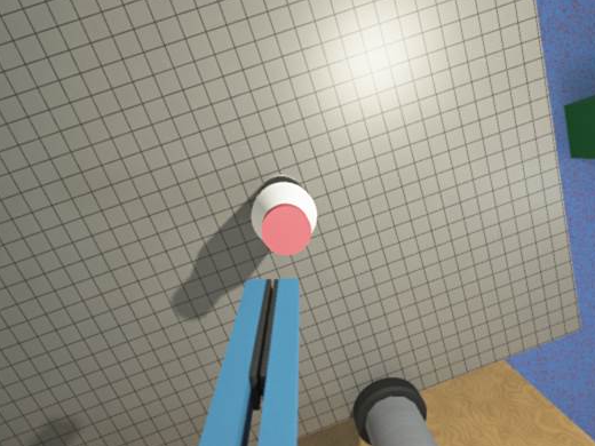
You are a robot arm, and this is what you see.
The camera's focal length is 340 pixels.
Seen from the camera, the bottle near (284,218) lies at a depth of 0.20 m.
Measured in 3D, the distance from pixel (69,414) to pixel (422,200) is 0.46 m.
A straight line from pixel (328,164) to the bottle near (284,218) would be 0.16 m long.
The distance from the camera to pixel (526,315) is 0.40 m.
